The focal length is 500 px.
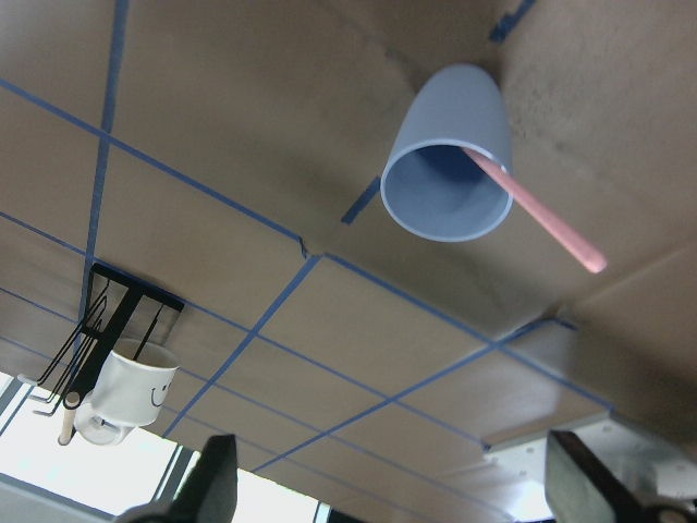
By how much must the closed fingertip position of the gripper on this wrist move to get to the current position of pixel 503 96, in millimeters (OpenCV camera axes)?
(95, -175, 198)

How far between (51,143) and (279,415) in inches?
25.03

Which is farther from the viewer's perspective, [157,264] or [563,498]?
[157,264]

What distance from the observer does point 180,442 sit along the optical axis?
1279mm

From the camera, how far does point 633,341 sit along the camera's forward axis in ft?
1.75

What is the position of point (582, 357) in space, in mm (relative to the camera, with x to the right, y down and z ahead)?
(262, 115, 580)

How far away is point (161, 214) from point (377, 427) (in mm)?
547

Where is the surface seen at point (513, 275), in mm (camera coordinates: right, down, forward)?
(158, 17, 500)

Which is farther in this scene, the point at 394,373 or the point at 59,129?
the point at 394,373

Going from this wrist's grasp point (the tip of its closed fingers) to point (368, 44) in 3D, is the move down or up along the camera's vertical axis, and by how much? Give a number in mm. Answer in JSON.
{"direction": "up", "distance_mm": 209}

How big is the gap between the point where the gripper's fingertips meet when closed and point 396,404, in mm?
666

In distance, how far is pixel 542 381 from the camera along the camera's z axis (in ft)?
2.11

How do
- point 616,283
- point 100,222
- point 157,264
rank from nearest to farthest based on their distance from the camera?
point 616,283, point 100,222, point 157,264

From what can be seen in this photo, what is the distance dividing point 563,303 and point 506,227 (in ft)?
0.41

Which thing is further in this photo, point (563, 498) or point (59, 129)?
point (59, 129)

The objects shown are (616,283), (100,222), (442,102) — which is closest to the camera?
(442,102)

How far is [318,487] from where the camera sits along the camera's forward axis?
1.30 meters

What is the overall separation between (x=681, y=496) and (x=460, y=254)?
0.62m

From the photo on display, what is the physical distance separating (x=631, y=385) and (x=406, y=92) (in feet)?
1.51

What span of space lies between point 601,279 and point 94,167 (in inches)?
20.45

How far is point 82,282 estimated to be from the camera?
726 mm

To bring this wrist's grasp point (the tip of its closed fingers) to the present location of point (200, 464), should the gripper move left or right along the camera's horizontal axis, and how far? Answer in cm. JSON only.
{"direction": "left", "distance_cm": 4.9}

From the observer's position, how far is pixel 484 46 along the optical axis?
334mm

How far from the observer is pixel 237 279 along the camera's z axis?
2.045 feet

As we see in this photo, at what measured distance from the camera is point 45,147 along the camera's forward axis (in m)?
0.52

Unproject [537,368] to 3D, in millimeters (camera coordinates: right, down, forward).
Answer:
(224, 136, 619)

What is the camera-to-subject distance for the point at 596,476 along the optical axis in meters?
0.12
